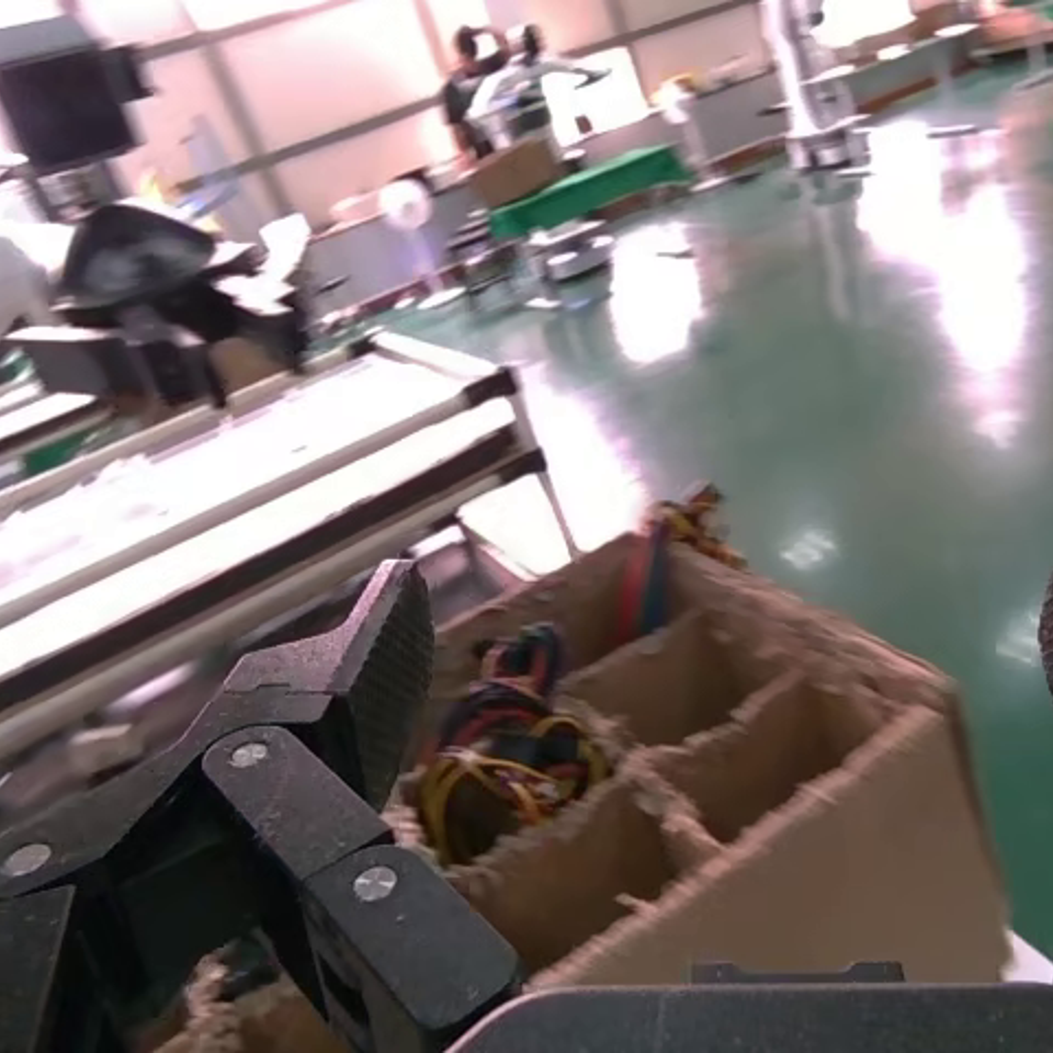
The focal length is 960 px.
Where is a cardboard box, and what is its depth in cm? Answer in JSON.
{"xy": [516, 170], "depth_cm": 514.3}
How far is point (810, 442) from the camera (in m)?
2.85
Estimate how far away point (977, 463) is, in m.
2.44
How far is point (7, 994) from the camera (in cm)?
7.2
